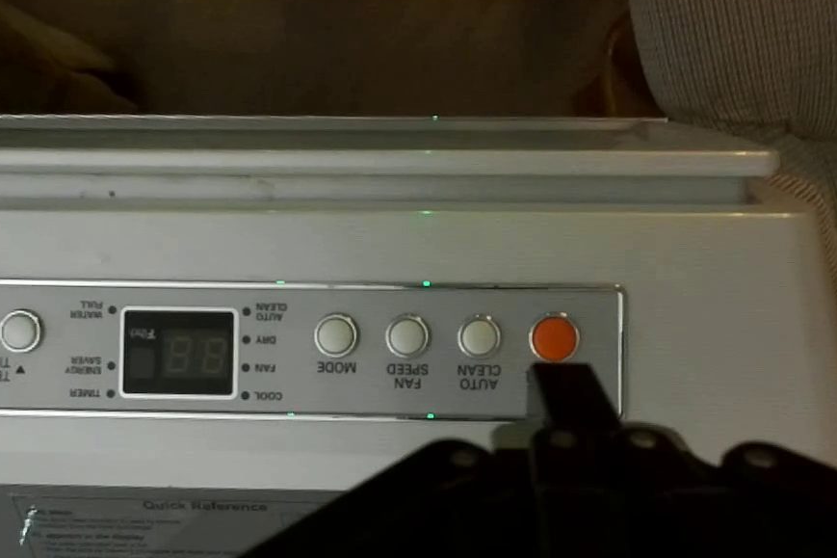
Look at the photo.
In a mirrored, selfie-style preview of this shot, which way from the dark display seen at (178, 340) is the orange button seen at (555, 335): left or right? left
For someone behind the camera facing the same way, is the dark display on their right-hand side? no
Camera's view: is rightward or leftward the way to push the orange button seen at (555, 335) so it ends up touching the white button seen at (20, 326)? leftward
